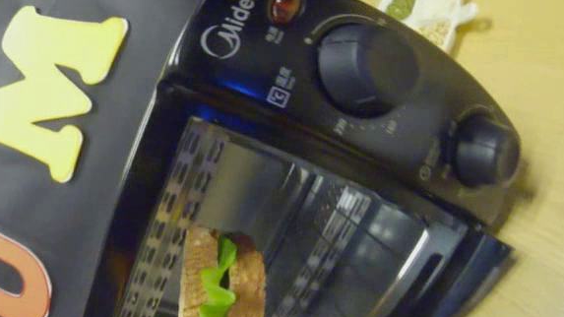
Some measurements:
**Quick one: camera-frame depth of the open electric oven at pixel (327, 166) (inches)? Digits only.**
4.6

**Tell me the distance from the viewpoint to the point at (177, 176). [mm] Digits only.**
113

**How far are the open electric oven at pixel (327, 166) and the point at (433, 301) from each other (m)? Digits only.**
0.118

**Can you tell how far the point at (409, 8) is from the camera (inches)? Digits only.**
12.8

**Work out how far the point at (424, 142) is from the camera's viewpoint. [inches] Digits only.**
4.8

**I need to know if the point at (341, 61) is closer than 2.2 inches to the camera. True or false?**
false

